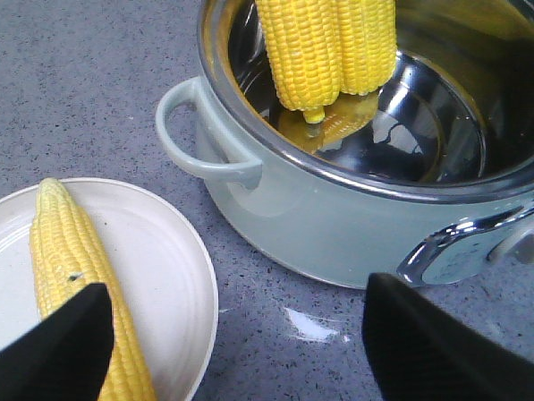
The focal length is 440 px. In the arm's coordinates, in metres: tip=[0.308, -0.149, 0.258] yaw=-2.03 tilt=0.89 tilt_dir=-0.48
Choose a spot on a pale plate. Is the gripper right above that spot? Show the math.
Pale plate: at (156, 252)
Going straight down, the gripper lands at: (223, 389)
Gap right in the image ≈ -0.051 m
Gap up in the image ≈ 0.091 m
Image right, in the arm's axes = (cos(yaw), sin(yaw)) = (cos(-2.03), sin(-2.03)) = (-0.443, -0.896)
Image up, in the arm's axes = (-sin(yaw), cos(yaw)) = (0.896, -0.443)
Move = gap right · image right + gap up · image up = -0.051 · (-0.443, -0.896) + 0.091 · (0.896, -0.443) = (0.104, 0.005) m
New position = tip + move = (0.308, -0.149) + (0.104, 0.005) = (0.412, -0.144) m
Distance to move = √(0.104² + 0.005²) = 0.104 m
Lined up (within 0.02 m)? 0.104 ≥ 0.02, so no
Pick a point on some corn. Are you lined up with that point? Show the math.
Corn: at (300, 29)
Going straight down, the gripper lands at: (223, 389)
Gap right in the image ≈ 0.045 m
Gap up in the image ≈ 0.205 m
Image right, in the arm's axes = (cos(yaw), sin(yaw)) = (cos(-2.03), sin(-2.03)) = (-0.443, -0.896)
Image up, in the arm's axes = (-sin(yaw), cos(yaw)) = (0.896, -0.443)
Move = gap right · image right + gap up · image up = 0.045 · (-0.443, -0.896) + 0.205 · (0.896, -0.443) = (0.164, -0.131) m
New position = tip + move = (0.308, -0.149) + (0.164, -0.131) = (0.472, -0.280) m
Distance to move = √(0.164² + (-0.131)²) = 0.210 m
Lined up (within 0.02 m)? 0.210 ≥ 0.02, so no
